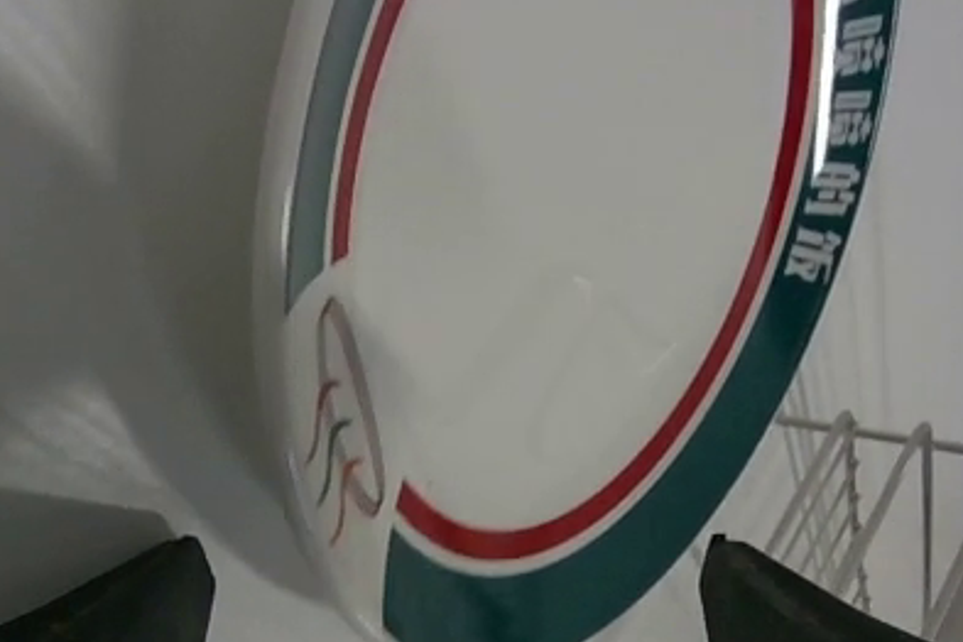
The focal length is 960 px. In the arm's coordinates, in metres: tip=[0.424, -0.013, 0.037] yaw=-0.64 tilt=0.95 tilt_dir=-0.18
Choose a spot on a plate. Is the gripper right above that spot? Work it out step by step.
Plate: pixel (581, 86)
Spot straight below the gripper: (356, 519)
Error right in the picture ≈ 0.069 m
Error up in the picture ≈ 0.059 m
Picture right, in the arm's axes = (cos(yaw), sin(yaw)) = (cos(-0.64), sin(-0.64)) = (0.802, -0.597)
Picture up, in the arm's axes = (-sin(yaw), cos(yaw)) = (0.597, 0.802)
Move = error right × picture right + error up × picture up = 0.069 × (0.802, -0.597) + 0.059 × (0.597, 0.802) = (0.091, 0.006) m
New position = tip + move = (0.424, -0.013) + (0.091, 0.006) = (0.515, -0.007) m
Distance to move = √(0.091² + 0.006²) = 0.091 m
Lined up (within 0.02 m)? 0.091 ≥ 0.02, so no
